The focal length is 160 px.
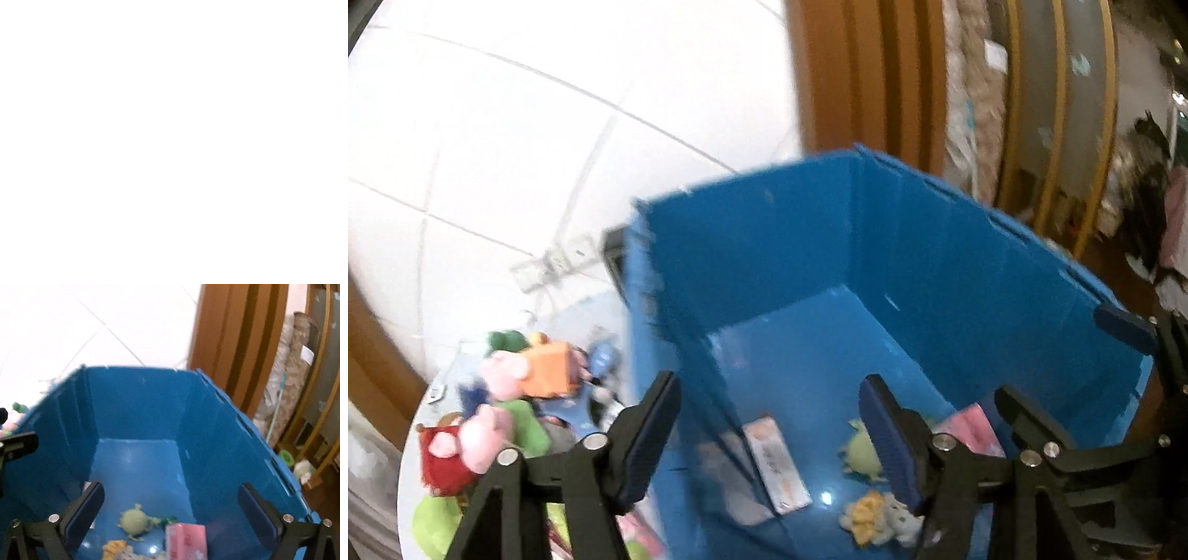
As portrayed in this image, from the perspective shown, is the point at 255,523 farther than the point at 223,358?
No

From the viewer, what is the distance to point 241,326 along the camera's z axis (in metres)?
0.659

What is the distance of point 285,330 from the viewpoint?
72.1 cm

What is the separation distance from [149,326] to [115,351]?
0.209m

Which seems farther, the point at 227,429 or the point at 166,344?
the point at 166,344

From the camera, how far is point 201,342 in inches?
27.75

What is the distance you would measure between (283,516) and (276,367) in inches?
42.05

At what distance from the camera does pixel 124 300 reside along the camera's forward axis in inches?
23.87

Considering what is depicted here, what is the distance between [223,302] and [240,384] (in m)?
0.456

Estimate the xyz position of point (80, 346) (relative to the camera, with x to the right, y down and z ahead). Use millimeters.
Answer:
(-453, -392, 670)

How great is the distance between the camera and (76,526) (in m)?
0.060

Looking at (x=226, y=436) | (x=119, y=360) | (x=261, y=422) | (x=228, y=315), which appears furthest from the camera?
(x=261, y=422)

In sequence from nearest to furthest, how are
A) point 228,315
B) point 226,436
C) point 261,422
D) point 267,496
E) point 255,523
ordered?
point 255,523
point 267,496
point 226,436
point 228,315
point 261,422

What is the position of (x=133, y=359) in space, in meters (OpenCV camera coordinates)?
(-0.188, -0.322, 0.776)

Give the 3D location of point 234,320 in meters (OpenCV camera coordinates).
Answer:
(0.304, -0.497, 0.631)

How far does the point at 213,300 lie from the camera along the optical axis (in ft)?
1.910

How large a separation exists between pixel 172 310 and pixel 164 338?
6.25 inches

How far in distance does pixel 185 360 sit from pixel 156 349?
0.167 metres

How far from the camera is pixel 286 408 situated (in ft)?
3.112

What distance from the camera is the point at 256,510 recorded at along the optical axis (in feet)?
0.238

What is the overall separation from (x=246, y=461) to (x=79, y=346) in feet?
2.803

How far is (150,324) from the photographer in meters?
0.687

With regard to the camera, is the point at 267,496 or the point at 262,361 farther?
the point at 262,361
